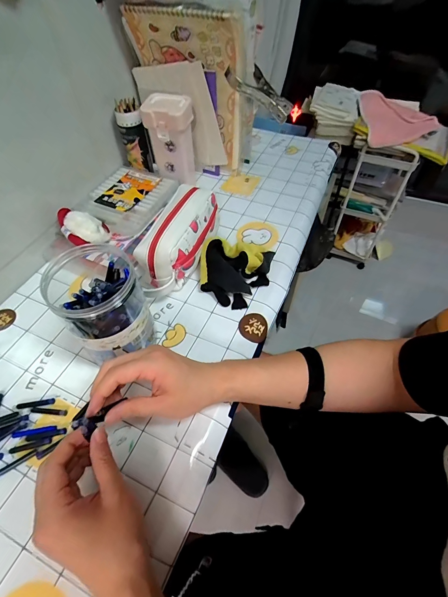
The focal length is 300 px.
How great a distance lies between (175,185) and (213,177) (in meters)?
0.142

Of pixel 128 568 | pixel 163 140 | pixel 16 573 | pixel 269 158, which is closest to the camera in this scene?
pixel 128 568

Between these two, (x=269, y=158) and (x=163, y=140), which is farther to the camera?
(x=269, y=158)

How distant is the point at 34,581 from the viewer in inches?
11.46

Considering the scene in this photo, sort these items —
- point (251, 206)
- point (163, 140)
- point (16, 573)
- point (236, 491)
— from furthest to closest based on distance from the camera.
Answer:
point (236, 491), point (251, 206), point (163, 140), point (16, 573)

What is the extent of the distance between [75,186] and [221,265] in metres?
0.331

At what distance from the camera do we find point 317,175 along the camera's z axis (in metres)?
0.711

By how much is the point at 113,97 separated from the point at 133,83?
0.072 m

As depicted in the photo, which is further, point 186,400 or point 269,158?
point 269,158

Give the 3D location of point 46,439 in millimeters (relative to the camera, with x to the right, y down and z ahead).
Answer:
(-217, 172, 366)

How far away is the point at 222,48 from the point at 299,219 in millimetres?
325

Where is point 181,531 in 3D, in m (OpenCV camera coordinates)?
(-0.045, 0.247, 0.318)

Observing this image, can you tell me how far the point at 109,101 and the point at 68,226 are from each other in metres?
0.263

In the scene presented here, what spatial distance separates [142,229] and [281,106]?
1.215 feet

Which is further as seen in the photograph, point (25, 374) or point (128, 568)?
point (25, 374)

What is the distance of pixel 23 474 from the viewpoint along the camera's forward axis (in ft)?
1.136

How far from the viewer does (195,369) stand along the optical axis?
0.351 metres

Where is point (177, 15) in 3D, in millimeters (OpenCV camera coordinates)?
(-73, -445, 472)

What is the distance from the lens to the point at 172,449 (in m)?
0.358

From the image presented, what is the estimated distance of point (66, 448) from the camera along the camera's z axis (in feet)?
0.950

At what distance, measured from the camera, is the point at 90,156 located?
22.65 inches

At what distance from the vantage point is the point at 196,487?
0.343m

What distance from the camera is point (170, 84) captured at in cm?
58.8
